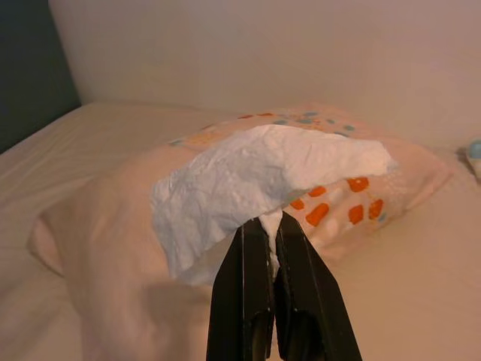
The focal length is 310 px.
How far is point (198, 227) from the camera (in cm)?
11.9
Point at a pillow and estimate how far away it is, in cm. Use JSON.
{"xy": [95, 237], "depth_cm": 35.4}
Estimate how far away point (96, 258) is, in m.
0.335
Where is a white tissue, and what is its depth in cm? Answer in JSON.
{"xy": [243, 180], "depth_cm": 10.8}
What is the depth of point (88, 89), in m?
0.951
